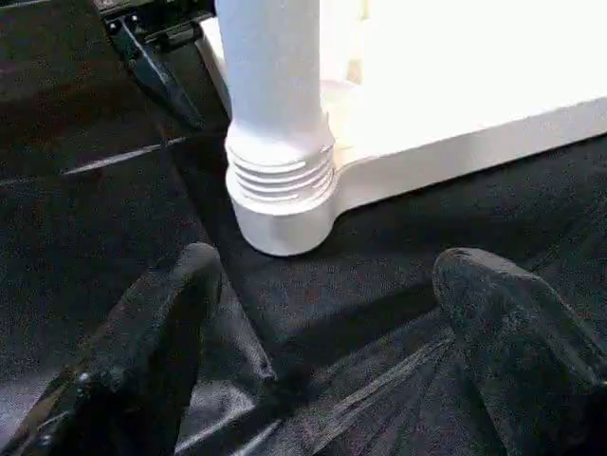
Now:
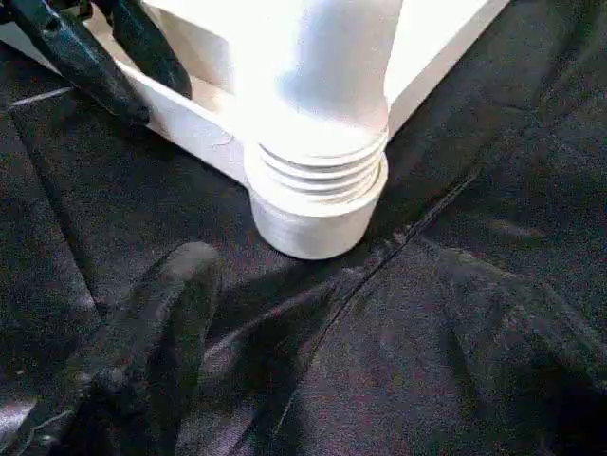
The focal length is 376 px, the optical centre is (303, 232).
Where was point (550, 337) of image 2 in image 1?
on the gripper
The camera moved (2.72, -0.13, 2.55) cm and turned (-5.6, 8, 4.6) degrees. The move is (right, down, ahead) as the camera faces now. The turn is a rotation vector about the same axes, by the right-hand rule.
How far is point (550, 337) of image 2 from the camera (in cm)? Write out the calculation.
Same point in image 1: it moves with the camera, so can't triangulate
Depth: about 6.3 cm
